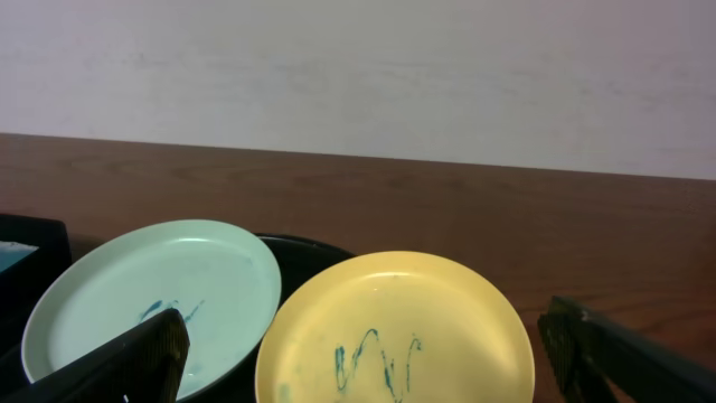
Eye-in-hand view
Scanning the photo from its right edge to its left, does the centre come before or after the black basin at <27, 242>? Before.
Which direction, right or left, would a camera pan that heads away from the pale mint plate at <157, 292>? Right.
